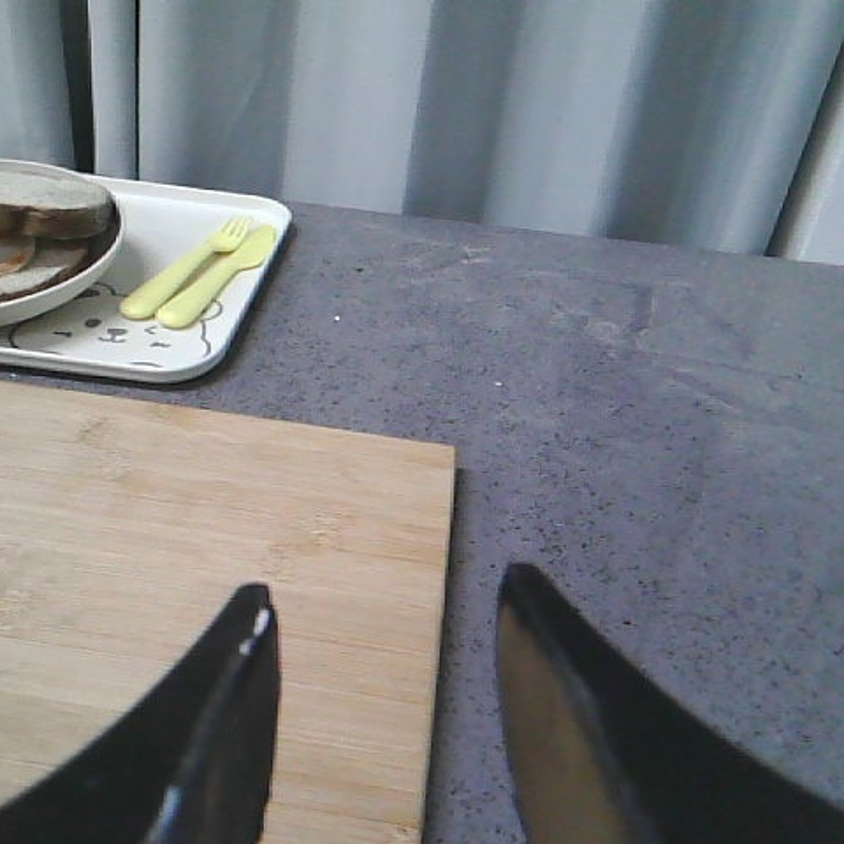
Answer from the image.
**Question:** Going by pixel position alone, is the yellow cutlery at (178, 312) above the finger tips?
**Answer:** yes

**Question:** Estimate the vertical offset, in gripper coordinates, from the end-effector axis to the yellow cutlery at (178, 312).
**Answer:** down: 63mm

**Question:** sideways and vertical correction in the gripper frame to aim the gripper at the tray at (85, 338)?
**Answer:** left: 176mm, down: 72mm

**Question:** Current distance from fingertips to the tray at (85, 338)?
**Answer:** approx. 431mm

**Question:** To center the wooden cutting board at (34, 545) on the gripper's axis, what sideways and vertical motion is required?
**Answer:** left: 142mm, down: 105mm

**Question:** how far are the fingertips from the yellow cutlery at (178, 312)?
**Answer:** approx. 439mm

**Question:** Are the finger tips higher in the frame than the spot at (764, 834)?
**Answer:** yes

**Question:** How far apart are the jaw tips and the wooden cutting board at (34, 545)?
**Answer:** approx. 272mm

